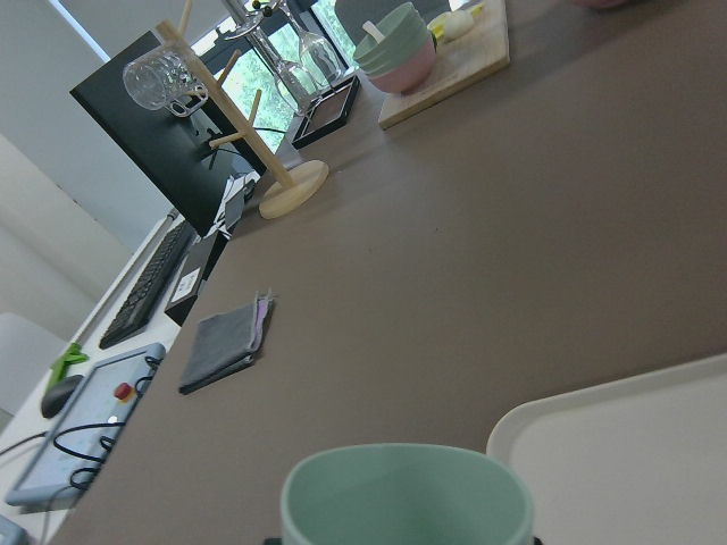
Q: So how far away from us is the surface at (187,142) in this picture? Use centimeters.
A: 97.2
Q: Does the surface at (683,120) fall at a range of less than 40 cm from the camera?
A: no
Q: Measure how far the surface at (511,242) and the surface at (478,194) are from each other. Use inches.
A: 4.6
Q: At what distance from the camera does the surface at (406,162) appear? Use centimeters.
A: 78.6
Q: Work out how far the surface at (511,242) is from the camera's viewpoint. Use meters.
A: 0.530
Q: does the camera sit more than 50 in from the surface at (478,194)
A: no
